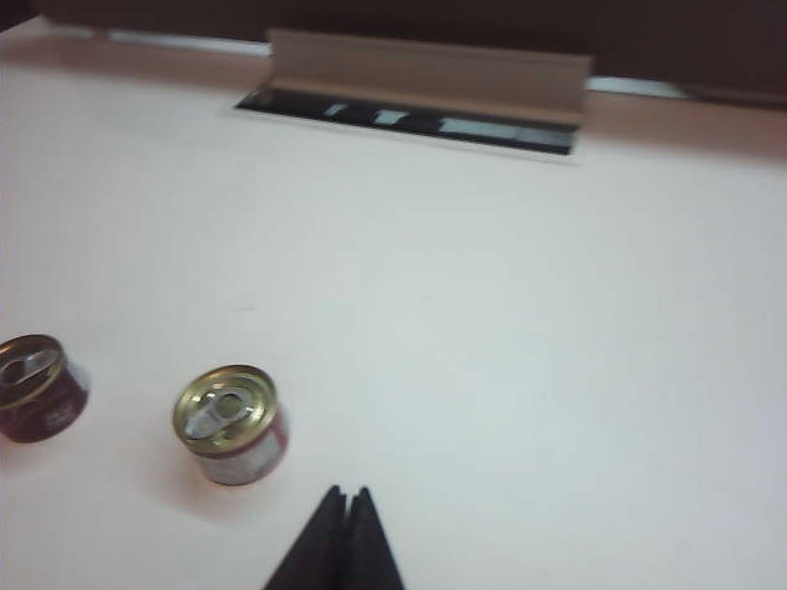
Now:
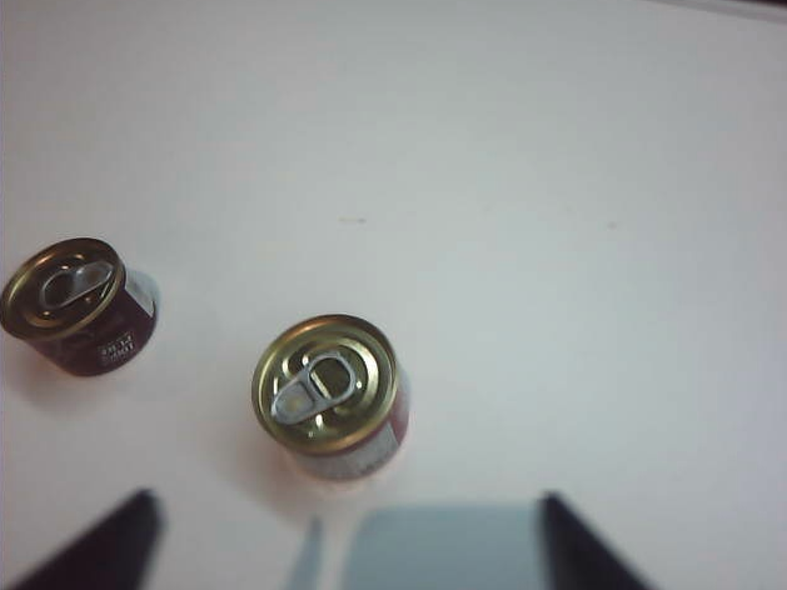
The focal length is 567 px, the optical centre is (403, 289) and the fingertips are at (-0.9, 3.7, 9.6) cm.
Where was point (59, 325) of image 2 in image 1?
[14, 397]
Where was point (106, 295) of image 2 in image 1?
[53, 373]
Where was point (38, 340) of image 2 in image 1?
out of view
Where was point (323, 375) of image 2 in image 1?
[225, 405]
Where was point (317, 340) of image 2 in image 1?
[220, 383]
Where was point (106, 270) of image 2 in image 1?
[52, 355]
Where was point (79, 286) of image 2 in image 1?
[30, 369]
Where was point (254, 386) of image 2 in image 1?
[174, 416]
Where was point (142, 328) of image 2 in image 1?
[79, 399]
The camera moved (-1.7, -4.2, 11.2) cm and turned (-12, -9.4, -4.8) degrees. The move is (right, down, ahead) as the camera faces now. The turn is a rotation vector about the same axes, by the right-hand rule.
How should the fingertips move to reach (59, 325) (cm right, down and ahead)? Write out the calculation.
Same point in image 1: (14, 397)
Lens distortion: small
Corrected for the turn = (14, 397) rotated by (12, 9.4, 4.8) degrees = (139, 247)
Disparity in x = 139 − 59 = 80 px
Pixels from centre = 139 − 403 = -264 px
Depth = (focal length × move right − pixels from centre × move ahead) ÷ disparity = (567 × (-1.7) − (-264) × 11.2) ÷ 80 = (-963.9 − (-2956.8)) ÷ 80 = 1992.9 ÷ 80 = 24.9 cm
Right of the camera = (x − centre x) × depth ÷ focal length = (59 − 403) × 24.9 ÷ 567 = -15.1 cm
Down from the camera = (y − centre y) × depth ÷ focal length = (325 − 289) × 24.9 ÷ 567 = 1.6 cm
From the fingertips = (right, down, depth) − fingertips = (-15.1, 1.6, 24.9) − (-0.9, 3.7, 9.6) = (-14.2, -2.1, 15.3) cm
Between the fingers? no
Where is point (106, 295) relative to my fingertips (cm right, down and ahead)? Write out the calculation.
Same point in image 1: (53, 373)
Lens distortion: small
Corrected for the turn = (53, 373) rotated by (12, 9.4, 4.8) degrees = (171, 228)
Disparity in y = 228 − 295 = -67 px
Pixels from centre = 228 − 289 = -61 px
Depth = (focal length × move down − pixels from centre × move ahead) ÷ disparity = (567 × (-4.2) − (-61) × 11.2) ÷ (-67) = (-2381.4 − (-683.2)) ÷ (-67) = -1698.2 ÷ (-67) = 25.3 cm
Right of the camera = (x − centre x) × depth ÷ focal length = (106 − 403) × 25.3 ÷ 567 = -13.3 cm
Down from the camera = (y − centre y) × depth ÷ focal length = (295 − 289) × 25.3 ÷ 567 = 0.3 cm
From the fingertips = (right, down, depth) − fingertips = (-13.3, 0.3, 25.3) − (-0.9, 3.7, 9.6) = (-12.4, -3.4, 15.7) cm
Between the fingers? no
